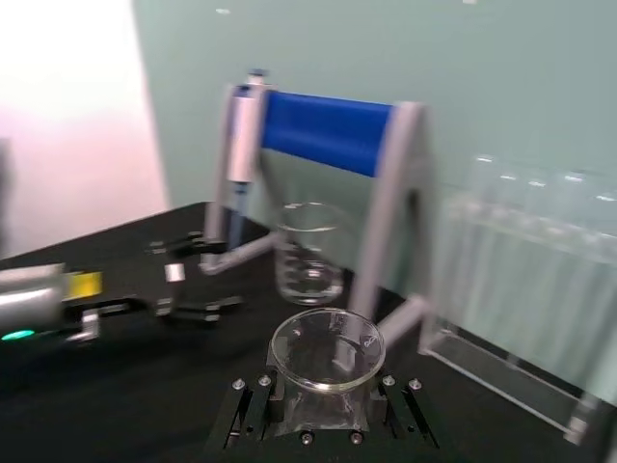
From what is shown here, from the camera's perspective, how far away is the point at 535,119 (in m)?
0.342

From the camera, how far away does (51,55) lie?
817mm

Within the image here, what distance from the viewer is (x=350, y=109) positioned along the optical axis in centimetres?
38.2

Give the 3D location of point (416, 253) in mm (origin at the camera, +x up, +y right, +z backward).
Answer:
(-25, 131, -449)

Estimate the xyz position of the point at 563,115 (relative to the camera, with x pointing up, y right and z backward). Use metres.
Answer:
(0.101, 0.223, -0.325)

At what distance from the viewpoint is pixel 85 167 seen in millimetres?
936

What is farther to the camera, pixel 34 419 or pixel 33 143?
pixel 33 143

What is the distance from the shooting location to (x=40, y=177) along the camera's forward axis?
0.883 meters

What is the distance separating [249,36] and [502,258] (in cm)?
49.4

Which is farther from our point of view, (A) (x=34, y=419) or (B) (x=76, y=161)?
(B) (x=76, y=161)

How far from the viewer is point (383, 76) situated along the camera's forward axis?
1.459ft

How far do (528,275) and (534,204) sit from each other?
3.89 inches

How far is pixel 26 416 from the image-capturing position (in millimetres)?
366

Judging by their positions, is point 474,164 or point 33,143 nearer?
point 474,164

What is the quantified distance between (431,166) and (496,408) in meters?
0.261

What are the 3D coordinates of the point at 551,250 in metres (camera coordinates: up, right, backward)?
(-0.018, 0.239, -0.366)

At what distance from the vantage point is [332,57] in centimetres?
49.2

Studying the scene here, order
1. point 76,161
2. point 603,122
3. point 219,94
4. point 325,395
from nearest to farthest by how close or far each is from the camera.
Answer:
point 325,395 < point 603,122 < point 219,94 < point 76,161

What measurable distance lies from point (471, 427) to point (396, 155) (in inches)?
10.24

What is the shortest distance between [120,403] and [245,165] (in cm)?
29.5

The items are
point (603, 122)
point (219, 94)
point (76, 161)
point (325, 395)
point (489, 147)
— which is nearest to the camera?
point (325, 395)

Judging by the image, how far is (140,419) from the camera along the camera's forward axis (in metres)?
0.359

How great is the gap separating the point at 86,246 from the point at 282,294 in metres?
0.394
